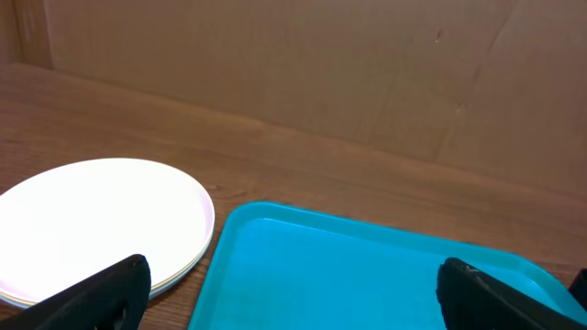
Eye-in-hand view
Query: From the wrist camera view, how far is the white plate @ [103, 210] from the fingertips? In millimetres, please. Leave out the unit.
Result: 288
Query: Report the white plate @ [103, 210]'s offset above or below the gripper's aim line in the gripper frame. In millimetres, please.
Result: 103 down
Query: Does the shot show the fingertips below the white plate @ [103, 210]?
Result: yes
